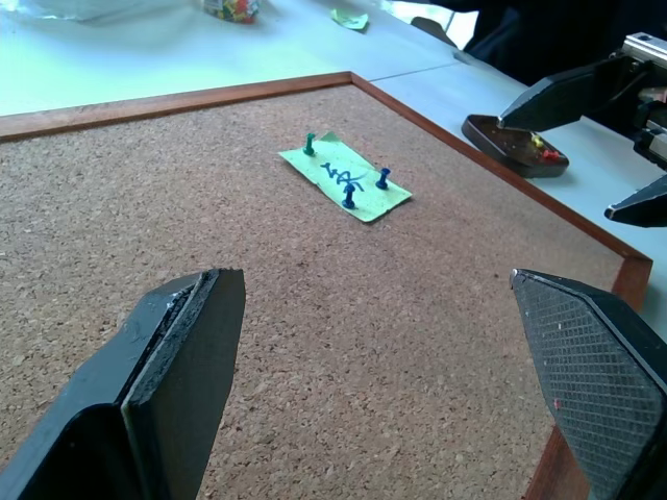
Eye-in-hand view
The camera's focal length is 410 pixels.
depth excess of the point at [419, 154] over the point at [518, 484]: 6.7 in
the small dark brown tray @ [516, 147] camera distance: 14.9 in
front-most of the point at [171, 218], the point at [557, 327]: the point at [557, 327]
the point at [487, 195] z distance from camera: 11.7 in
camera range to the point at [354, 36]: 19.9 in
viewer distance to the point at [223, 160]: 9.3 in
